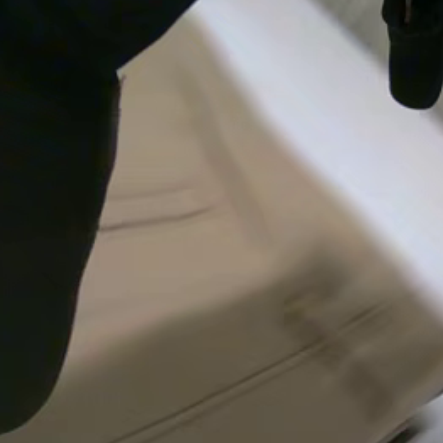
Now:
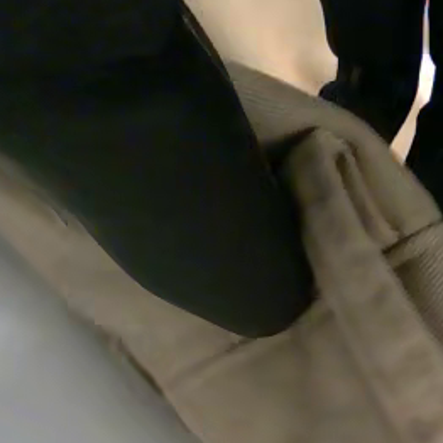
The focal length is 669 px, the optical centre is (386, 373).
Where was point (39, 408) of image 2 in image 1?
out of view
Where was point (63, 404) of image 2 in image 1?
out of view
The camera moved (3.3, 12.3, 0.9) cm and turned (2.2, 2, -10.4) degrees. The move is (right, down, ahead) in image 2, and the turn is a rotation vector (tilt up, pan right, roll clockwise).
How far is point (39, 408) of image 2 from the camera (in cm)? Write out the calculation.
Same point in image 1: out of view, so can't triangulate
Depth ≈ 14.1 cm
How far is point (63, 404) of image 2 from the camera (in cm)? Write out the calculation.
Same point in image 1: out of view, so can't triangulate
Depth ≈ 14.5 cm
